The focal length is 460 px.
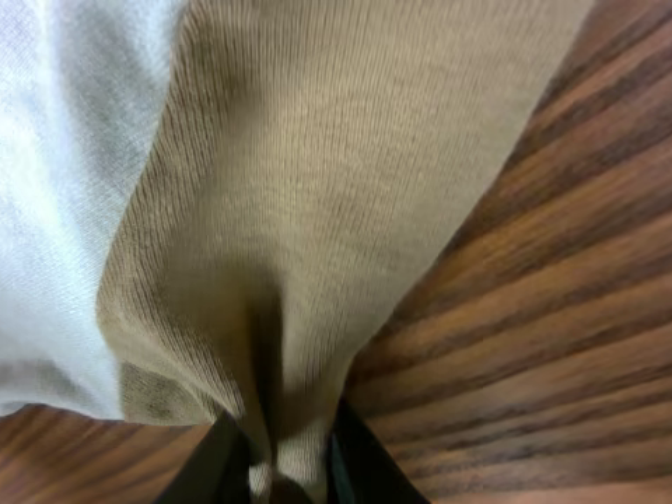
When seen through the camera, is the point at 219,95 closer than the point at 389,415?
Yes

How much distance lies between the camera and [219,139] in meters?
0.064

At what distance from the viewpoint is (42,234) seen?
0.083 m

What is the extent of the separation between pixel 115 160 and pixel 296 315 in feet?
0.128

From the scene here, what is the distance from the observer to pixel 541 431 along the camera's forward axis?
8.4 cm

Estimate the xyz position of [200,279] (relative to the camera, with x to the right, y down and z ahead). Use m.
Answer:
(-0.023, 0.005, 0.076)

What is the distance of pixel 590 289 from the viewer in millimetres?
66

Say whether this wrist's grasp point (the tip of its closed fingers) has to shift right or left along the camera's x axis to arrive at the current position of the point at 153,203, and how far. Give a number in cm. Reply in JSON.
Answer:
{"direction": "left", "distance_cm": 2.1}

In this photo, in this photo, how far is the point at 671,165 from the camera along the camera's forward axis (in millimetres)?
54

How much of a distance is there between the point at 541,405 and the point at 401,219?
0.043 m

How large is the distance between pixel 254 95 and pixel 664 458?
8.8cm

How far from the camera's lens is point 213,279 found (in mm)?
76

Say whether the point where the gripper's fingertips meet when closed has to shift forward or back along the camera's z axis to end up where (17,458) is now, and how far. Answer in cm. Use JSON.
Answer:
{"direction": "forward", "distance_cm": 7.7}

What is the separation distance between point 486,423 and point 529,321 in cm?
2.6

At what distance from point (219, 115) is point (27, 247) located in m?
0.055

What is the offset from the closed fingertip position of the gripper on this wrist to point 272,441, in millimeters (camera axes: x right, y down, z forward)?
(-4, 0, -13)

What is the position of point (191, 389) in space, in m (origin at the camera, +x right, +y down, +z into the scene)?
(-0.030, 0.029, 0.092)

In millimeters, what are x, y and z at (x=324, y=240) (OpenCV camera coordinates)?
(-2, -2, 69)

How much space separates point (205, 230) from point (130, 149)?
0.017 metres

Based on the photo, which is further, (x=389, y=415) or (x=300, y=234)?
(x=389, y=415)

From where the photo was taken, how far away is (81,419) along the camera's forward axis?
13.3cm

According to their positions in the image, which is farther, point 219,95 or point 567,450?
point 567,450

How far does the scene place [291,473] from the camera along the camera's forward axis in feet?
0.272

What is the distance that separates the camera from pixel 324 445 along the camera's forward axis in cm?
8.2

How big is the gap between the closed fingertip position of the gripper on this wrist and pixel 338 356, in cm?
2.5
